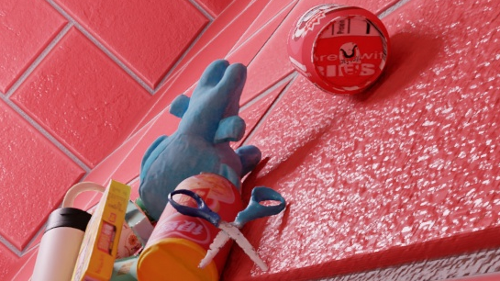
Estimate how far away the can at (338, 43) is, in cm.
76.2
